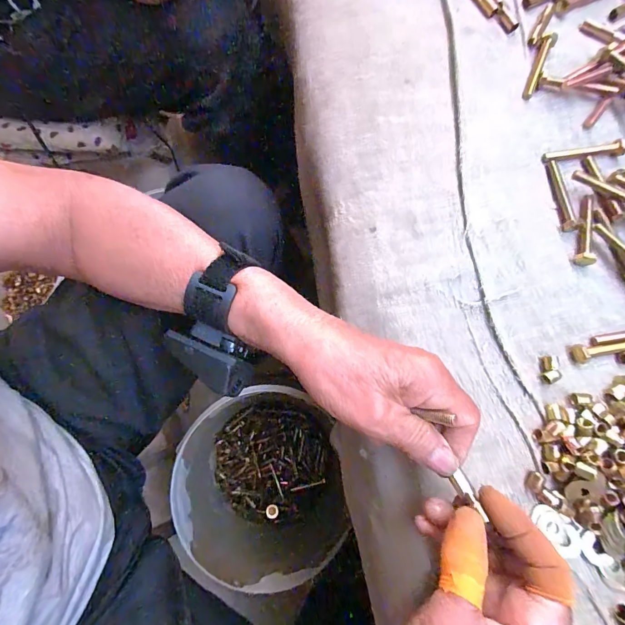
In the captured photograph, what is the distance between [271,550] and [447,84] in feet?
2.34

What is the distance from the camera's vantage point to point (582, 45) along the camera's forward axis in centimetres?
35.0

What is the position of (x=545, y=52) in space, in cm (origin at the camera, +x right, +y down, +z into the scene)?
(22.0, -24.5, 33.7)

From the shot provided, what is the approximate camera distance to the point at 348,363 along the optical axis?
206 millimetres

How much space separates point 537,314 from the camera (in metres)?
0.28

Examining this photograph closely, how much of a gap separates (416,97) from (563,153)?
0.455ft

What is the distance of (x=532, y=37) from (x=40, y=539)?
1.950ft

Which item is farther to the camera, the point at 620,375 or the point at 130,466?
the point at 130,466

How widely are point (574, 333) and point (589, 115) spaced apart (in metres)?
0.21

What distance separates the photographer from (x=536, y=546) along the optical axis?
0.608 feet

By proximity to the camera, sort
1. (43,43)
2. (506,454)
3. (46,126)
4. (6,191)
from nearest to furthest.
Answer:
(6,191)
(506,454)
(43,43)
(46,126)

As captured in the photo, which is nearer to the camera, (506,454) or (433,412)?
(433,412)

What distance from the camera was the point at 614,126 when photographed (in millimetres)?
321

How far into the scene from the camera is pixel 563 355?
0.913ft

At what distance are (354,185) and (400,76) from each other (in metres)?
0.12

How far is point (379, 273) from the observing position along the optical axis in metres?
0.29

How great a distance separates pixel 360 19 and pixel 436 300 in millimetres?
289

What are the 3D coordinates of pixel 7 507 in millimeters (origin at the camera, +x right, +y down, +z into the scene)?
(-198, 126, 232)

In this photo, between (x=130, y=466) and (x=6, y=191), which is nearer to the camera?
(x=6, y=191)

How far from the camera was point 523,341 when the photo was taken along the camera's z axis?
0.28m

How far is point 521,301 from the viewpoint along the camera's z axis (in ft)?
0.94

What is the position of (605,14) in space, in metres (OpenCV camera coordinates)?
(0.290, -0.295, 0.355)

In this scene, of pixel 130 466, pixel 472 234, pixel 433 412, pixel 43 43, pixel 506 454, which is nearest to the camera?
pixel 433 412
